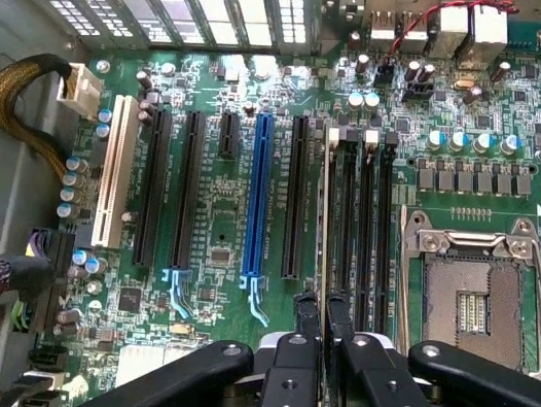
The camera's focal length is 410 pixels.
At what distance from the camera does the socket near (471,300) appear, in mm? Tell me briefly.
Maybe 206mm.
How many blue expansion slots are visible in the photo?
There is one blue expansion slot.
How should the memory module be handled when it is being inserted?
It should be held by its edges, aligned with the slot and pressed in evenly without excessive force.
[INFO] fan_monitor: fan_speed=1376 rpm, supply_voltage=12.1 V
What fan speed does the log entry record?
The log entry records a fan speed of 1376 rpm.
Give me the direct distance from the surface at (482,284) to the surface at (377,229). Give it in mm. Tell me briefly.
Around 61mm.
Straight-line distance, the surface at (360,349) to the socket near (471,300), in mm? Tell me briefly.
It's about 128mm.
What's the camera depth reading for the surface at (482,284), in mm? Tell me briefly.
I'd estimate 206mm.
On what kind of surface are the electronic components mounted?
A green circuit board
